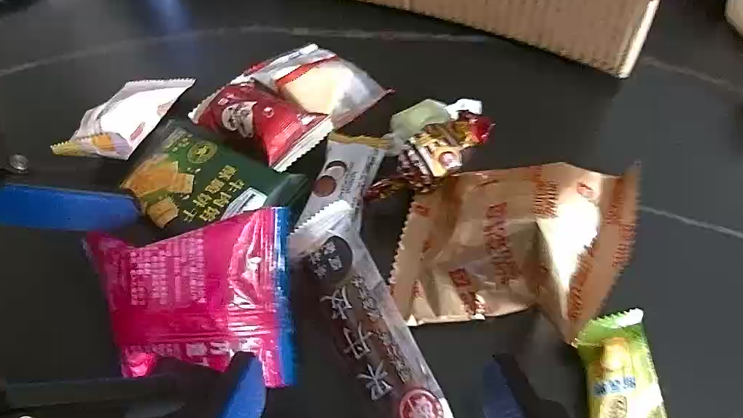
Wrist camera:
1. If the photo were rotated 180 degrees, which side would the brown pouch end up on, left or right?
left
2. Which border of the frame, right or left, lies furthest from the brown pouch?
left
